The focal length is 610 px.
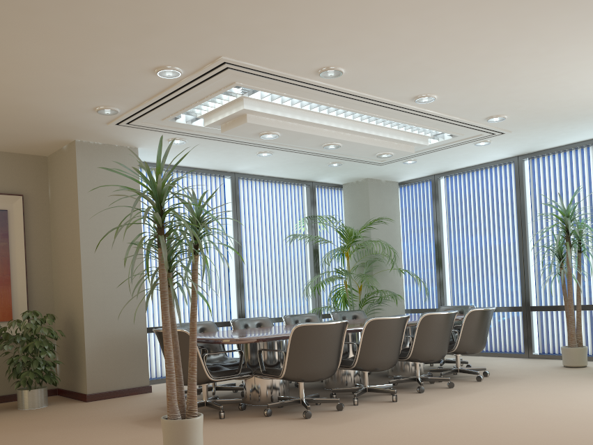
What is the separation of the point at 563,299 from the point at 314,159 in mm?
4129

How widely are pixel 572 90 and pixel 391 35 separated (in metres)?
2.61

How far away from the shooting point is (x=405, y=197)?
1121 cm

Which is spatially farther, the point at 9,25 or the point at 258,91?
the point at 258,91

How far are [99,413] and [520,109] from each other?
5601 millimetres

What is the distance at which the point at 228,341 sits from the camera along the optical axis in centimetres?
546

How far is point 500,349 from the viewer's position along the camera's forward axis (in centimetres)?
959

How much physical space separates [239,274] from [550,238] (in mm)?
4635

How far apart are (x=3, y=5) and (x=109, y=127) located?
2.77 metres

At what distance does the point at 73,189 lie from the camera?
7.28 metres

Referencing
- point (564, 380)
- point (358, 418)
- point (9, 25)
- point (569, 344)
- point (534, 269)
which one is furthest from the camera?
point (534, 269)

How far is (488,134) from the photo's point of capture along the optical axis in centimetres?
800

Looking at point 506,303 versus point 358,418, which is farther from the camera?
point 506,303

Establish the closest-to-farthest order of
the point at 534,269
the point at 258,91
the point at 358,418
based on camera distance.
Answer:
the point at 358,418, the point at 258,91, the point at 534,269

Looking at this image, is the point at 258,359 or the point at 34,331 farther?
the point at 34,331

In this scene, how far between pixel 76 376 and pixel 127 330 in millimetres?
798

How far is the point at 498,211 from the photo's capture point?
978 centimetres

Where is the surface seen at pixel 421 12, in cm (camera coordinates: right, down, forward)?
(88, -146, 454)

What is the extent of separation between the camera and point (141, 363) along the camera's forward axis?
7392 mm

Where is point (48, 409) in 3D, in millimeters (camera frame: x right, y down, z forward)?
(-2701, 2027, 6473)

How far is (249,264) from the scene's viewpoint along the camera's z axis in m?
9.64

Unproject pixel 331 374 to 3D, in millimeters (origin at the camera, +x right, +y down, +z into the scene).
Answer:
(323, 1399, 5572)

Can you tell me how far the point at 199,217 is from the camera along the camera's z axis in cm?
375
